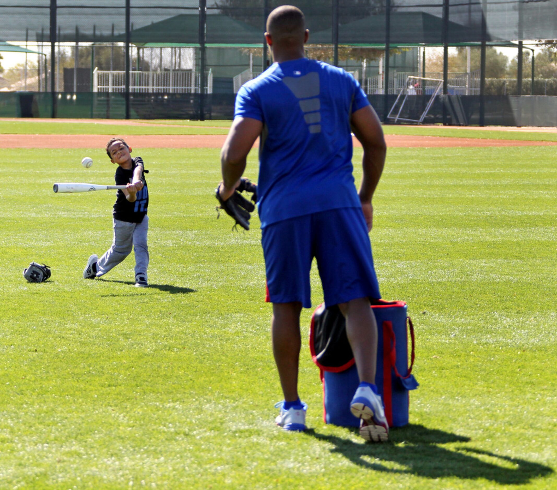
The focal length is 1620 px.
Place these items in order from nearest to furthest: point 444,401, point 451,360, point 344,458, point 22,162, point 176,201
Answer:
point 344,458 < point 444,401 < point 451,360 < point 176,201 < point 22,162

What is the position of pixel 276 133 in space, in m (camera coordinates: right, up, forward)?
(-0.01, 0.53, 7.61)

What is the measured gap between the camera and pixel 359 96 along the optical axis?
7.85m

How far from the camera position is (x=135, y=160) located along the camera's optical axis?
15.8 m

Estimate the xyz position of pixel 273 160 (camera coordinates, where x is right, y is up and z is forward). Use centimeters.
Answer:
(-2, 40, 771)

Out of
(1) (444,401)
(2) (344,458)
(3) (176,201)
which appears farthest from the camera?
(3) (176,201)

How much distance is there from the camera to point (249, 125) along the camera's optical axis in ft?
24.7

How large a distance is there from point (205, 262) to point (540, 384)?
8751 millimetres

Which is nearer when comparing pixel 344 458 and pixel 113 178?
pixel 344 458

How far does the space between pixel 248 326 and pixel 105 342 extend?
144 cm

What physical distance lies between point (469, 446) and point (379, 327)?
0.87 metres

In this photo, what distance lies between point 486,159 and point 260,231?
21.7 metres

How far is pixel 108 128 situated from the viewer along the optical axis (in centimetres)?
7537

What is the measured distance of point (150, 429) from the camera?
8.00m

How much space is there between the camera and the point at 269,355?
1079 centimetres

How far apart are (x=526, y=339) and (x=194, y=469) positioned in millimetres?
4954

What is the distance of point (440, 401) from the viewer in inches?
351

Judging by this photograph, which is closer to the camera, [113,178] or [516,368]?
[516,368]

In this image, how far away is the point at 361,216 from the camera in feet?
25.5

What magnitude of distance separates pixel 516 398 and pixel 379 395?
64.4 inches

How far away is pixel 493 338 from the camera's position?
1155cm

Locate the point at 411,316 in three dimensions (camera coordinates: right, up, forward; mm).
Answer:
(1056, -572, 12875)

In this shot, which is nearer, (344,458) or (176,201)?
(344,458)
